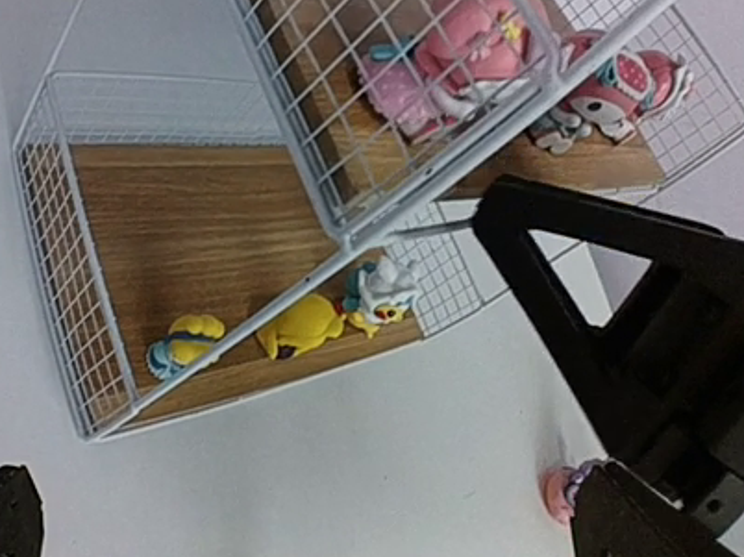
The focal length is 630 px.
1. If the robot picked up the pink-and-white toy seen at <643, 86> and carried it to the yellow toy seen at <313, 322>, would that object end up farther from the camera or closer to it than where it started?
Farther
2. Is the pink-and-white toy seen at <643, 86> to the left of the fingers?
Nope
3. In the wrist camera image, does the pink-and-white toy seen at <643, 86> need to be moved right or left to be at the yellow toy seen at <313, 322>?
Left
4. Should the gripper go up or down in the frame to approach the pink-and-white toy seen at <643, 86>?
Up
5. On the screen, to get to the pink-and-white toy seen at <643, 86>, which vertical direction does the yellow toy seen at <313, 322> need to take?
Up
